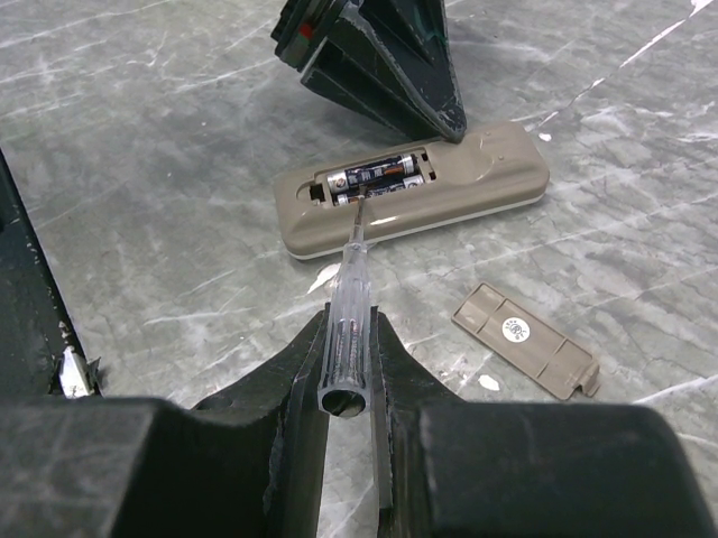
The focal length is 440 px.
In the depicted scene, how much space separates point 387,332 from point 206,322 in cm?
11.9

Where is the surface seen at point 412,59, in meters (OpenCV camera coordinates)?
(0.021, -0.096, 0.205)

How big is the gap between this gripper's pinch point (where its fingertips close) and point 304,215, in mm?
76

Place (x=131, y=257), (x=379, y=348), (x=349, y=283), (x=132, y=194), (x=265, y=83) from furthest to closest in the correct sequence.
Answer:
(x=265, y=83) > (x=132, y=194) > (x=131, y=257) > (x=349, y=283) > (x=379, y=348)

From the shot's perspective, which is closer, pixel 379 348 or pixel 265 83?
pixel 379 348

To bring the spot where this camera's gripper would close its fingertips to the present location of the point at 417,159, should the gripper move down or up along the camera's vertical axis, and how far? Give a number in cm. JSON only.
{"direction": "up", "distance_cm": 7.1}

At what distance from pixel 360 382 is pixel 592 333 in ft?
0.393

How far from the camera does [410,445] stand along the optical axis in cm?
4.1

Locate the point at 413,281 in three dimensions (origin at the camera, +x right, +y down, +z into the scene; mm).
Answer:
(21, 7, 205)

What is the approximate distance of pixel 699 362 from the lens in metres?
0.170

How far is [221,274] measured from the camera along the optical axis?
0.727 feet

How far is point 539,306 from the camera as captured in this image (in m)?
0.191

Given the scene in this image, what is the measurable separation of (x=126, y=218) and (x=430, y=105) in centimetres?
17.9

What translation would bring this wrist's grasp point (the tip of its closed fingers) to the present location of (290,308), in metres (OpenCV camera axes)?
(-0.031, 0.001, 0.057)

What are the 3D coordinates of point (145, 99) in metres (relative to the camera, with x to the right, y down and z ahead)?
(-0.156, -0.118, 0.308)

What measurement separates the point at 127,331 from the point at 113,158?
0.129 meters

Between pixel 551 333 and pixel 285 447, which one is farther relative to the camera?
pixel 551 333

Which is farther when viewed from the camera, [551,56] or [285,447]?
[551,56]

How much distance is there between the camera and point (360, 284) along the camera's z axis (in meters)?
0.139

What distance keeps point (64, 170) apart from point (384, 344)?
0.272 m

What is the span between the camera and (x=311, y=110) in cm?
27.7

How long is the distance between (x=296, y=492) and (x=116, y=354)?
16.9 cm

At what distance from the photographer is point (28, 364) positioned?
0.681 ft

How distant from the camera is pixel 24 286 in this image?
232mm

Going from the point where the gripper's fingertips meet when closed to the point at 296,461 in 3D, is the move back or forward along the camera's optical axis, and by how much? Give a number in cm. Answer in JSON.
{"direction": "back", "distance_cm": 7.6}

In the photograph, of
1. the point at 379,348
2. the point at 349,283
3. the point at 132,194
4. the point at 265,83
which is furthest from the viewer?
the point at 265,83

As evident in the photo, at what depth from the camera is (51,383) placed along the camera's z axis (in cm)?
20.0
